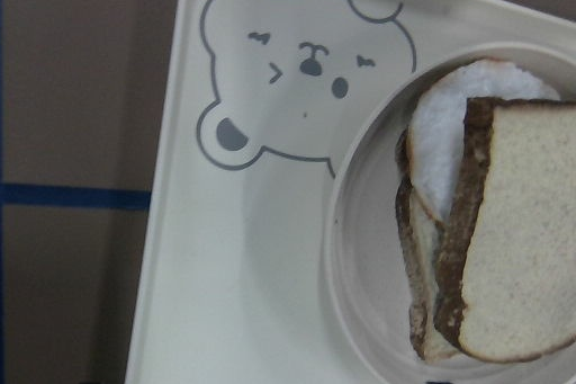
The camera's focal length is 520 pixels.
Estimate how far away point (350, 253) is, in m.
0.275
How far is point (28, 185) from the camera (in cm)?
25.1
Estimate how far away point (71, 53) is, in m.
0.246
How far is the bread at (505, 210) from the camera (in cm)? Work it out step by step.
Real size ≈ 12.8 cm
Edge pixels: (505, 101), (505, 362)
Size in pixels = 362 − 101 = 261 px
Distance = focal length × real size ÷ size in pixels = 520 × 12.8 ÷ 261 = 25.5 cm
